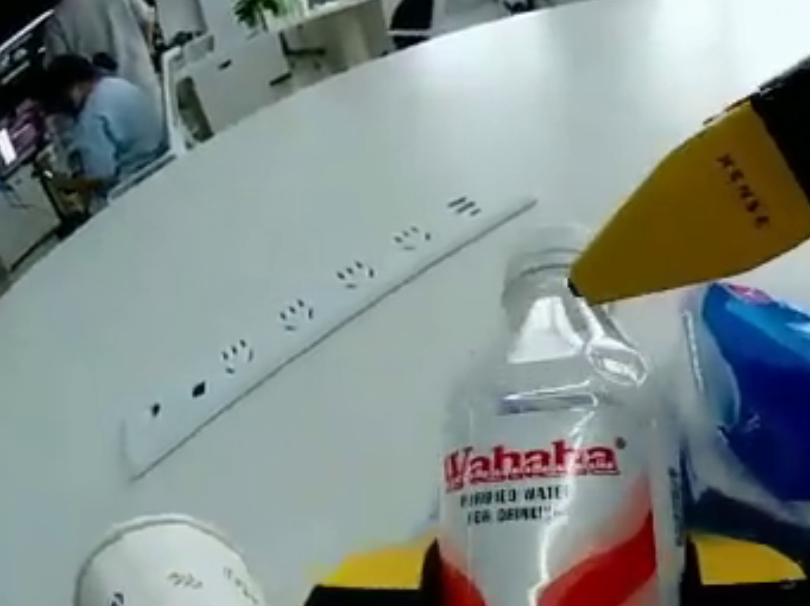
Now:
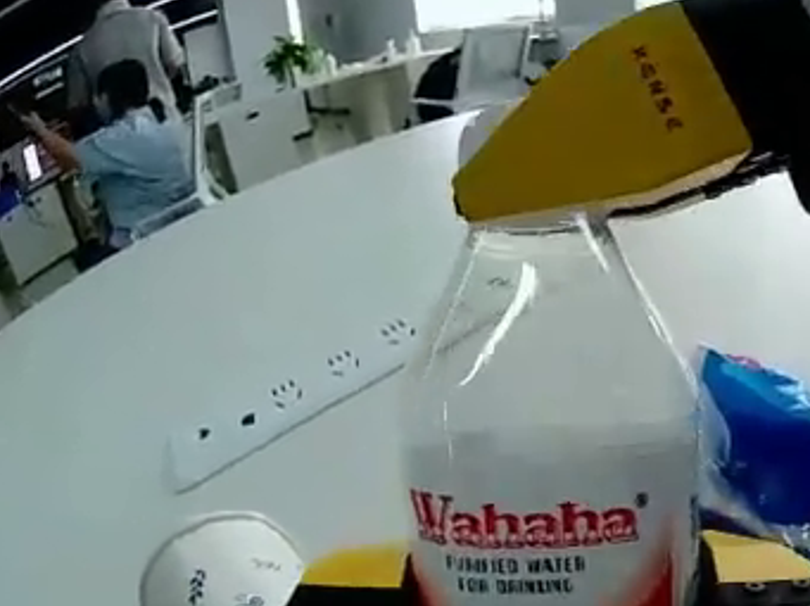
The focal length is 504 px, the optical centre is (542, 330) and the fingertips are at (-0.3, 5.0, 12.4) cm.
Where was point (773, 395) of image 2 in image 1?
[788, 337]
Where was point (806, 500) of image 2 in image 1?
out of view
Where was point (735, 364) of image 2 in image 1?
[741, 299]
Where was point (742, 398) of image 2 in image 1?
[752, 342]
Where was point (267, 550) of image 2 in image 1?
[190, 562]
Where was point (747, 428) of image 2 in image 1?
[759, 380]
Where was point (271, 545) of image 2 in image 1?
[199, 554]
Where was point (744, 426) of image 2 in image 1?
[756, 377]
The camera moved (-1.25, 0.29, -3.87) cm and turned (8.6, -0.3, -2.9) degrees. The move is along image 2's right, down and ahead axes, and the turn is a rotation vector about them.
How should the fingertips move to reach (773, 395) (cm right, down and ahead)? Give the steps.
In image 1: (788, 337)
Lens distortion: too large to triangulate
Estimated depth ≈ 17.7 cm
Right of the camera ≈ 8.8 cm
Down from the camera ≈ 2.5 cm
From the fingertips = (right, down, depth) - fingertips = (8.8, 2.5, 17.7) - (-0.3, 5.0, 12.4) = (9.1, -2.5, 5.3) cm
Between the fingers? no
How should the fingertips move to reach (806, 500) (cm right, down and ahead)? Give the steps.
In image 1: out of view, so can't triangulate
Estimated depth ≈ 16.3 cm
Right of the camera ≈ 9.9 cm
Down from the camera ≈ 6.4 cm
From the fingertips = (right, down, depth) - fingertips = (9.9, 6.4, 16.3) - (-0.3, 5.0, 12.4) = (10.2, 1.4, 3.9) cm
Between the fingers? no
